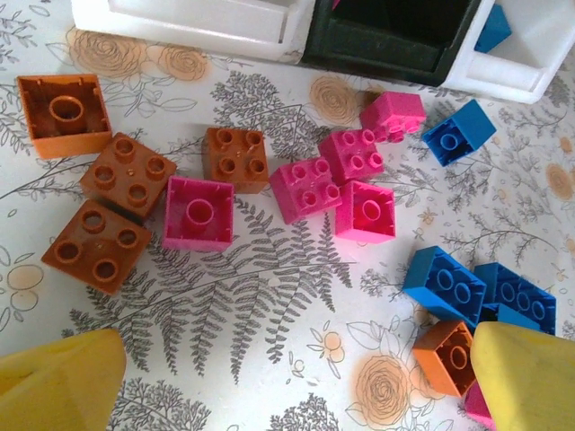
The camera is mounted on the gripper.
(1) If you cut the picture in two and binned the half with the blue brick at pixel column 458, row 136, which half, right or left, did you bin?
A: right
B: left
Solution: A
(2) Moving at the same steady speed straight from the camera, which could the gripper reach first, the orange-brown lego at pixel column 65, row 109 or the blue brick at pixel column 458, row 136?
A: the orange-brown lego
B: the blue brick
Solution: A
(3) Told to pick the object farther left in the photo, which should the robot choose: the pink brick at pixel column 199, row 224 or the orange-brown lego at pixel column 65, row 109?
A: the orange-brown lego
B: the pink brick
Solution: A
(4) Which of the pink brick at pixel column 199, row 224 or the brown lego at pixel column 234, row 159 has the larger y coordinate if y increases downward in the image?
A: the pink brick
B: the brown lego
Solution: A
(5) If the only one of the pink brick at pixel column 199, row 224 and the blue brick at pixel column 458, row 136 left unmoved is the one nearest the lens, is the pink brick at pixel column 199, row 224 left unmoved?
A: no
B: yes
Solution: B
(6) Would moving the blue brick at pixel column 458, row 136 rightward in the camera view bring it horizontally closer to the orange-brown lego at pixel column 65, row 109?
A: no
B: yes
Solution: A
